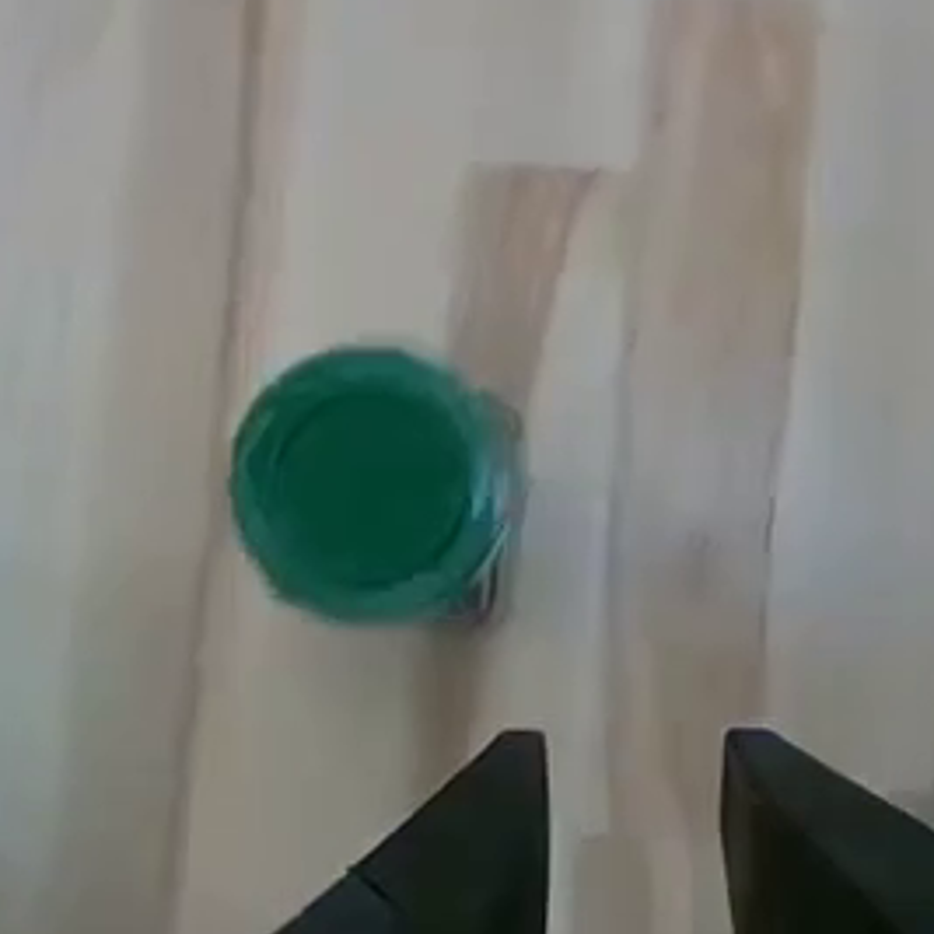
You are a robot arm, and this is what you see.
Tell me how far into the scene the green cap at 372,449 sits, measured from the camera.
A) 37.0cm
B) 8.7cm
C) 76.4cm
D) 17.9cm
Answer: D)
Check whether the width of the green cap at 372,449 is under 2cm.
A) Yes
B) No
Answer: B)
